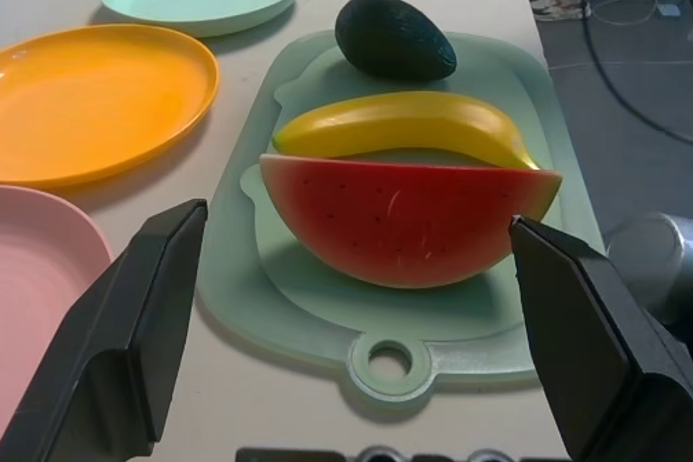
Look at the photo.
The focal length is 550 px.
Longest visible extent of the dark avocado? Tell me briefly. 77 millimeters.
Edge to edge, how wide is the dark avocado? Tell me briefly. Roughly 53 millimeters.
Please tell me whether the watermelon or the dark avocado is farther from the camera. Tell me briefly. It would be the dark avocado.
